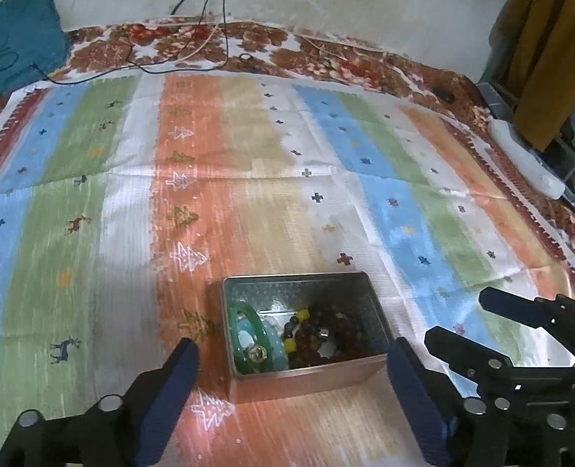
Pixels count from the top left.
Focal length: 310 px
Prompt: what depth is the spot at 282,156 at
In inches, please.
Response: Somewhere near 20 inches.

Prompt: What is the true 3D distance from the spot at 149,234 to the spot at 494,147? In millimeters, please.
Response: Around 1139 millimeters.

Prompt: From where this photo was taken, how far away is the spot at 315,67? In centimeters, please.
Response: Roughly 87 centimeters from the viewpoint.

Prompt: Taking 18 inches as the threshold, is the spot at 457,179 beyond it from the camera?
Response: Yep.

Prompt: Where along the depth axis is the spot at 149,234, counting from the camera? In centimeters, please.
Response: It's roughly 34 centimeters from the lens.

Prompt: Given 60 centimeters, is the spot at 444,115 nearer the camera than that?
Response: Nope.

